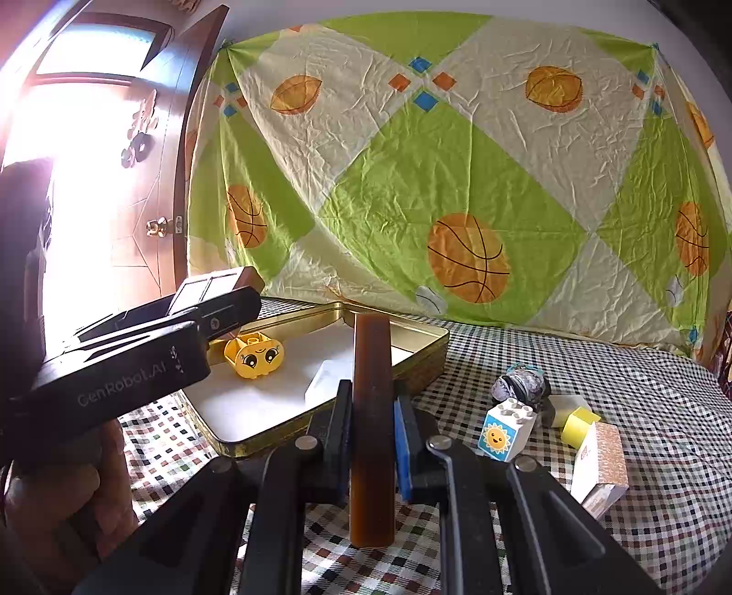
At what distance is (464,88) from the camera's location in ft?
1.261

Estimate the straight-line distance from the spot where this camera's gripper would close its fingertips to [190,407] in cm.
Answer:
13.0

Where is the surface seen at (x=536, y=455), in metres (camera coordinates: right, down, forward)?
(0.140, 0.117, 0.184)

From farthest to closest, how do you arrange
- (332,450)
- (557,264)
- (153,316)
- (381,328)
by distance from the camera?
1. (557,264)
2. (153,316)
3. (381,328)
4. (332,450)

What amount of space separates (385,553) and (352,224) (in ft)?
1.727

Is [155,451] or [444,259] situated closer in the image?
[155,451]

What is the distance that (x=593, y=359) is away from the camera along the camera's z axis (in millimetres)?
358

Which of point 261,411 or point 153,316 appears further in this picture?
point 261,411

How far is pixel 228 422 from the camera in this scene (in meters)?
0.210

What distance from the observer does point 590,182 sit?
0.351 m

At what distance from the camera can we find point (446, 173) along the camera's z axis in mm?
445

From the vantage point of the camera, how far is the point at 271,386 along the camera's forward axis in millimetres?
275

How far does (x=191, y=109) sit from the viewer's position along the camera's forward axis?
1.828 ft

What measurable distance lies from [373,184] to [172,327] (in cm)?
49.5

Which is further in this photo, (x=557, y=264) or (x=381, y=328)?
(x=557, y=264)

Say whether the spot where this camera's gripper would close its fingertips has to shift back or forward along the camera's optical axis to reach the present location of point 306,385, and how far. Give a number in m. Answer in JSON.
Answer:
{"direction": "forward", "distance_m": 0.156}

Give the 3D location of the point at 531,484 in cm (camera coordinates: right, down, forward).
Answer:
(4.2, 4.3, 5.4)

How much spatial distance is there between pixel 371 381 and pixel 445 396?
0.665 ft

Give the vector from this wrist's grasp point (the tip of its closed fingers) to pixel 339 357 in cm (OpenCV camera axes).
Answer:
(-3.9, 1.8, 22.6)

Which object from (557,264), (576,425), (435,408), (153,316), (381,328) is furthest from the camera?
(557,264)

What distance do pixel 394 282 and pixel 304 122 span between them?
409 millimetres

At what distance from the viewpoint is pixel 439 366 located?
1.055 ft

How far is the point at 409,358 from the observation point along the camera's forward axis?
10.05 inches

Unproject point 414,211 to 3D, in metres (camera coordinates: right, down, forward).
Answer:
(0.083, -0.189, 0.484)

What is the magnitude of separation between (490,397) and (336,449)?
25.6cm

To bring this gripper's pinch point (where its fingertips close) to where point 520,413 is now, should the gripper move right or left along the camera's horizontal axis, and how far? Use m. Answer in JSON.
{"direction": "right", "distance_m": 0.117}

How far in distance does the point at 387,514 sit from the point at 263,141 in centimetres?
74.3
